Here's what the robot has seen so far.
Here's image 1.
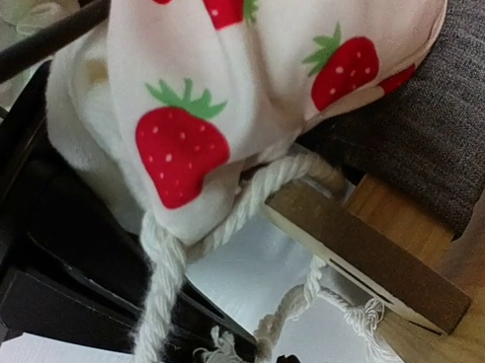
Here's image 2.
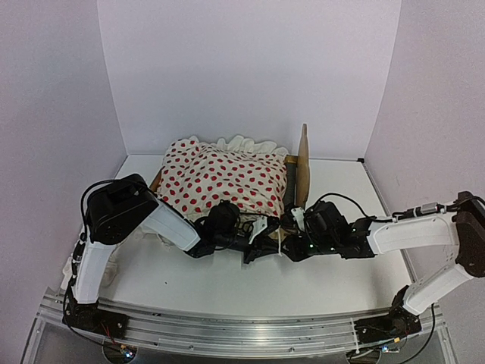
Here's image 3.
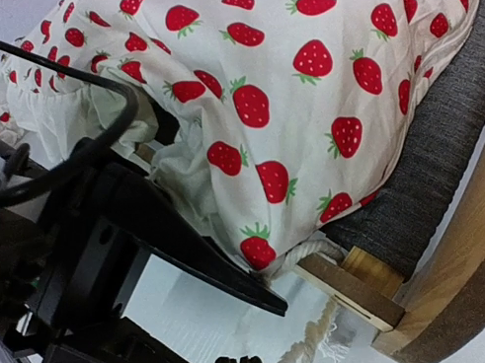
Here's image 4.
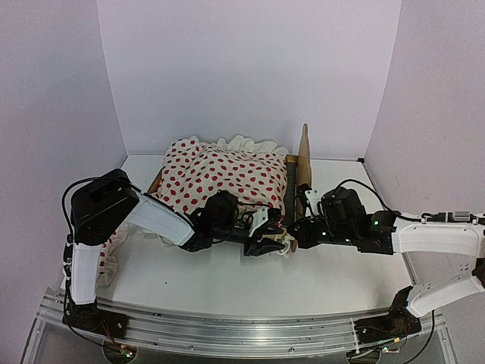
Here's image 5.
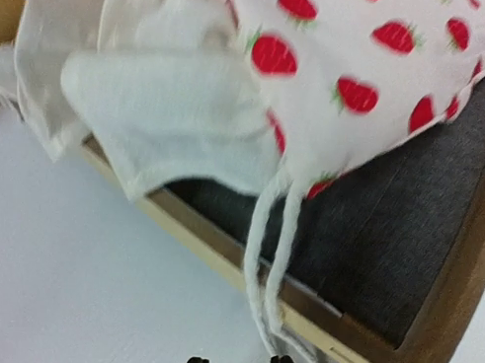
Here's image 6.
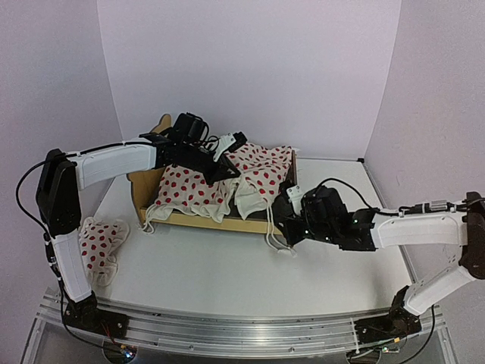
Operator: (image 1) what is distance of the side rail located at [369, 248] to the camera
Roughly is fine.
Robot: 3 in
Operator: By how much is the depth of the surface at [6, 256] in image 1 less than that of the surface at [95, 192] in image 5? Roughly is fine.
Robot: 9 in
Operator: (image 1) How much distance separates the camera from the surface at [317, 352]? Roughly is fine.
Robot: 6 in
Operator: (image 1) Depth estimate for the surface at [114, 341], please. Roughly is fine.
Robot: 3 in
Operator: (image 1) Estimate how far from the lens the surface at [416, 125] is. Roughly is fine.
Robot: 3 in
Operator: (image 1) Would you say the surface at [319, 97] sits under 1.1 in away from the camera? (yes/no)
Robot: no
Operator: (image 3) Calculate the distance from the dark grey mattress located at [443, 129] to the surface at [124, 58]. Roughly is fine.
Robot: 7 in
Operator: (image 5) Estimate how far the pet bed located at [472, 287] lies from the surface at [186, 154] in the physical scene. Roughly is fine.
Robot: 6 in
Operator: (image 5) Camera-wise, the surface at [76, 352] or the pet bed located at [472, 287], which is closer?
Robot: the pet bed located at [472, 287]
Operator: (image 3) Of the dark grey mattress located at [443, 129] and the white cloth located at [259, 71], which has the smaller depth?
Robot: the white cloth
